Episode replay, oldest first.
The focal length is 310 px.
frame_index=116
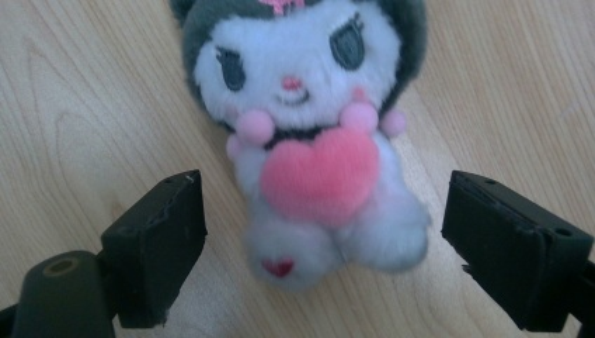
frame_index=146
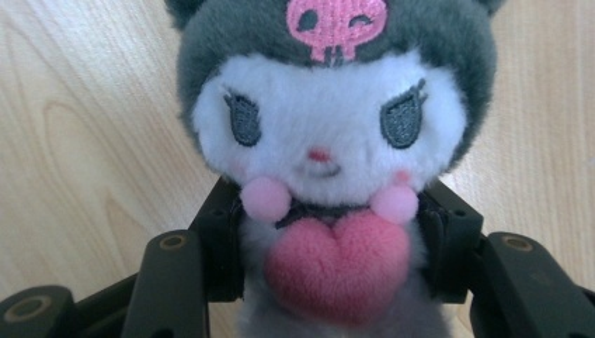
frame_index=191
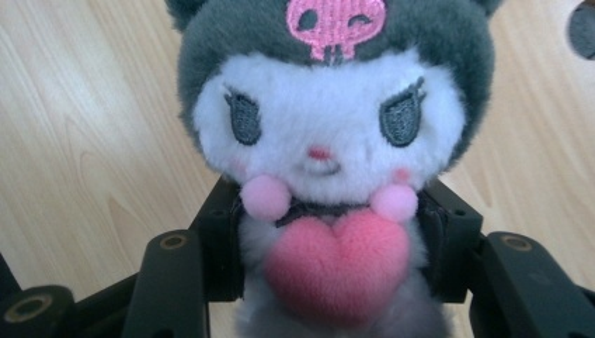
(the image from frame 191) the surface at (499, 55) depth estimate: 9.5 inches
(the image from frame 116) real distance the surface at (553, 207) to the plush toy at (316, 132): 4.5 inches
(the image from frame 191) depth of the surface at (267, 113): 2.5 inches
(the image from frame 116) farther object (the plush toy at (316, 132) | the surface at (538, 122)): the surface at (538, 122)
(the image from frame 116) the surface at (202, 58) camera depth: 3.7 inches
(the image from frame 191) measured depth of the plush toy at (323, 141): 2.5 inches
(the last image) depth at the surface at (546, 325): 1.8 inches
